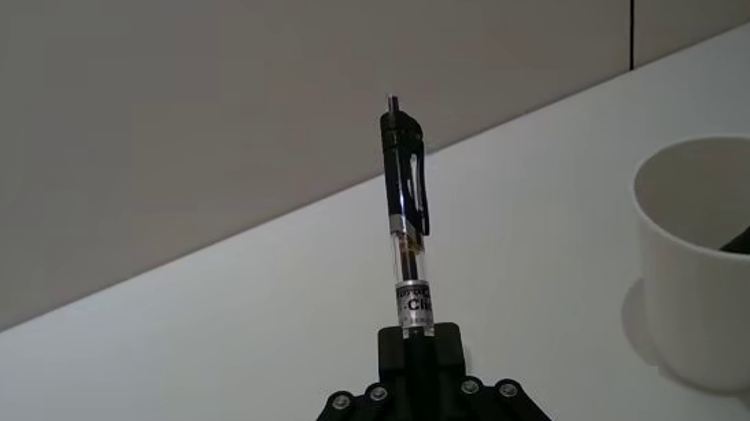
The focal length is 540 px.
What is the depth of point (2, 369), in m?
0.386
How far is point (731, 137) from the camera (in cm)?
26.4
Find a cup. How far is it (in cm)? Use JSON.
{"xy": [726, 311], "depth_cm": 23.3}
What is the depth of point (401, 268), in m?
0.175
